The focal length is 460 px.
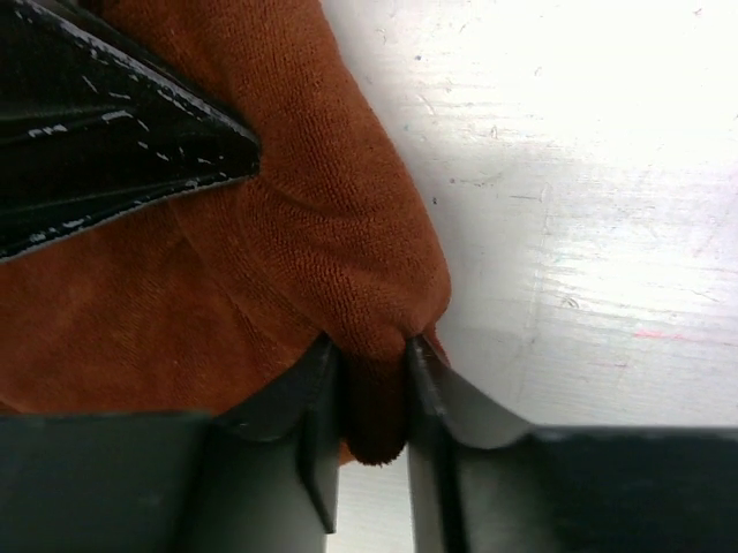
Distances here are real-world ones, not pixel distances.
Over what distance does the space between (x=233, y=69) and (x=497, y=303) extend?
4.09 inches

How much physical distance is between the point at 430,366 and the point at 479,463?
6.1 cm

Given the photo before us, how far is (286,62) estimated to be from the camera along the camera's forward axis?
11.6 cm

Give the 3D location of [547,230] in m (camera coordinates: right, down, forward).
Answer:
(0.052, -0.016, 0.139)

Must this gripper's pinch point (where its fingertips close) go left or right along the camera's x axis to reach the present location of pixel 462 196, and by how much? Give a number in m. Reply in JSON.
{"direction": "right", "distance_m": 0.028}

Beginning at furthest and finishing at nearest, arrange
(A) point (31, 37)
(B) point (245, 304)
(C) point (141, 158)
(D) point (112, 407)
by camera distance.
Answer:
(D) point (112, 407), (B) point (245, 304), (C) point (141, 158), (A) point (31, 37)

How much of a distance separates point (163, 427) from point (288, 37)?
110mm

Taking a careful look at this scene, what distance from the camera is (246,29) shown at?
0.114m

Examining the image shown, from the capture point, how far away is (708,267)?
13.1 centimetres

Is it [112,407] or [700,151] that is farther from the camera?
[112,407]

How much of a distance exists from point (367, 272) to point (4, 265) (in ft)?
0.465

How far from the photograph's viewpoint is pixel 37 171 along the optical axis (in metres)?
0.102

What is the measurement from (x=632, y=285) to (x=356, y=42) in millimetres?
112

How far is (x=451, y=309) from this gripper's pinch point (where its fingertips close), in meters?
0.028

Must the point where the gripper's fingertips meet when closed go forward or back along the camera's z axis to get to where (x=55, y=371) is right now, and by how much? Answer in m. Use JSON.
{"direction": "forward", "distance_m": 0.023}

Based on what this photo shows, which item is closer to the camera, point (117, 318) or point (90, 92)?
point (90, 92)

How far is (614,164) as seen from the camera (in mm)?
130

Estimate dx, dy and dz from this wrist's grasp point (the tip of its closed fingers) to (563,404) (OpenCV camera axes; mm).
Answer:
(64, 23, 4)

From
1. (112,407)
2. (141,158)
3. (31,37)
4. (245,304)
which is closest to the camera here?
(31,37)

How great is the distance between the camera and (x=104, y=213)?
0.370ft

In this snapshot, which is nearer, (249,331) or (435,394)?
(435,394)

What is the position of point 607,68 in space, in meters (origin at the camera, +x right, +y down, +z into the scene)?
(0.063, -0.059, 0.124)

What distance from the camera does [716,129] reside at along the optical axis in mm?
122

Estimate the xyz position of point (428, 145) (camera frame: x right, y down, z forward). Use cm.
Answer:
(1.5, -4.3, 14.0)

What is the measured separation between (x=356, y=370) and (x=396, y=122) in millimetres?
76

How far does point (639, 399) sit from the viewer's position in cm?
14.7

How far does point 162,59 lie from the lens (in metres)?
0.122
